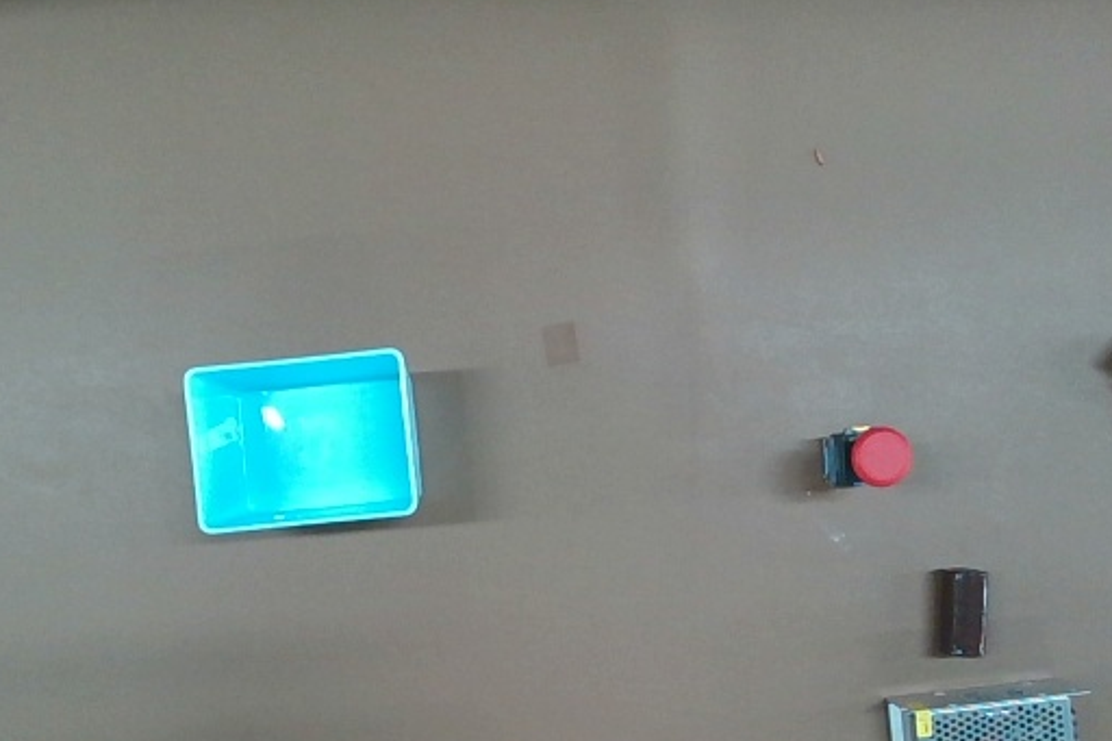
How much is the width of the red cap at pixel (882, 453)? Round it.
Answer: 0.04 meters.
